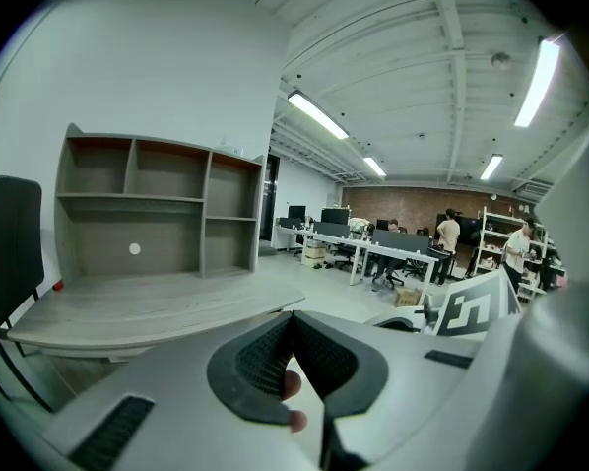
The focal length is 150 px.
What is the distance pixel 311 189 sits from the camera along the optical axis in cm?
461.0

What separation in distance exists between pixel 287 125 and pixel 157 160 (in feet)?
8.766

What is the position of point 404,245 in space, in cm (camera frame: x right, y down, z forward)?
(156.4, 13.9, 186.3)

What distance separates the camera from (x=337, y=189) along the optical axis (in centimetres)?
527.6

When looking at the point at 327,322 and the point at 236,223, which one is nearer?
the point at 327,322

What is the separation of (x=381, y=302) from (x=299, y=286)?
4.028 ft

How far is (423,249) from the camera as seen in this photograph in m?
1.684

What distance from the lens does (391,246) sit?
78.47 inches

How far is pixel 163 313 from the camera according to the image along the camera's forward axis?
308 millimetres

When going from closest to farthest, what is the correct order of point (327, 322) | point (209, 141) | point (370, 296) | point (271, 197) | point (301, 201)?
point (327, 322) → point (209, 141) → point (370, 296) → point (271, 197) → point (301, 201)

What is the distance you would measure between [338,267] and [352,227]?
3.330 ft

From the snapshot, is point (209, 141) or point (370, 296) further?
point (370, 296)

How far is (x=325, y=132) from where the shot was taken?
2671 millimetres

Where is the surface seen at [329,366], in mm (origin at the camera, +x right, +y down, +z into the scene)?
(21, 73, 67)

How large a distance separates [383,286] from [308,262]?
1.581 meters

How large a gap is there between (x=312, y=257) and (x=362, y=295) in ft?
4.414

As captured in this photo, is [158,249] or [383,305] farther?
[383,305]

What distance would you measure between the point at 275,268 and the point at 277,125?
9.014ft

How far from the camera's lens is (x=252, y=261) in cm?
76.9

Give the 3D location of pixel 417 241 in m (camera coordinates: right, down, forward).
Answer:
(1.691, 0.079, 1.741)

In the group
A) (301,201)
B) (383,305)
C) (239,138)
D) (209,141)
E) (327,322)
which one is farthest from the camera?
(301,201)

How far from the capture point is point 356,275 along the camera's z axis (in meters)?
2.888

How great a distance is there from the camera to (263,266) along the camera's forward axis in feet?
9.553
